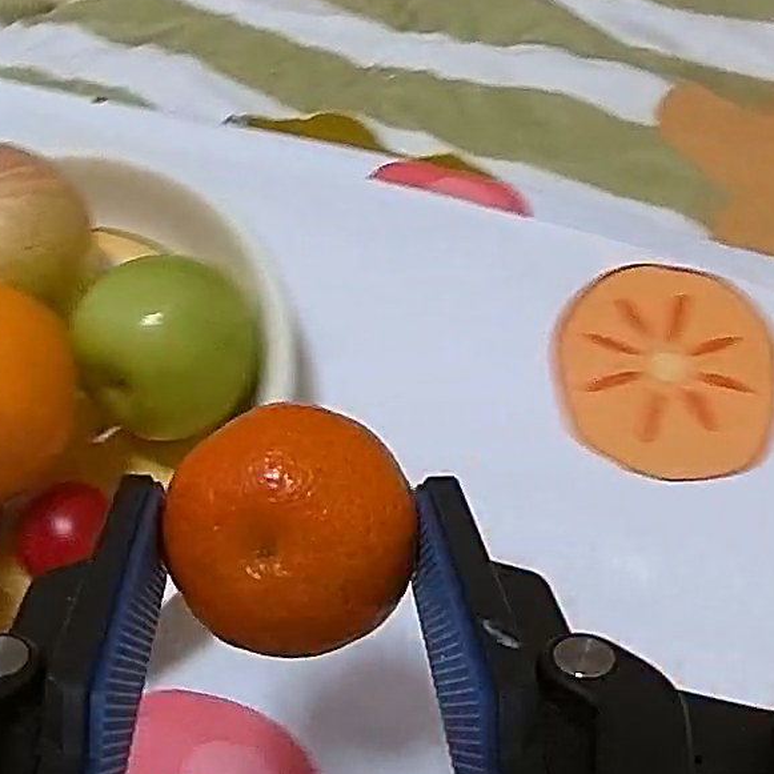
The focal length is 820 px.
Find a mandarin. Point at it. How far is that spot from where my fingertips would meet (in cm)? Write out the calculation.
Where the fingertips would meet: at (287, 517), depth ≈ 12.9 cm
Mandarin: at (289, 529), depth ≈ 10.1 cm
Ahead = object depth − fingertip depth = 10.1 − 12.9 = -2.8 cm
Right of the fingertips ≈ 0.0 cm
Down from the fingertips ≈ -0.6 cm
Straight-line distance = √(ahead² + right² + down²) = √((-2.8)² + 0.0² + (-0.6)²) = 2.9 cm
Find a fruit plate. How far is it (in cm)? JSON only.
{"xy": [267, 275], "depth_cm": 24.6}
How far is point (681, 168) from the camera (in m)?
0.51
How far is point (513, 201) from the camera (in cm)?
31.1
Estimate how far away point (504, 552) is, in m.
0.22
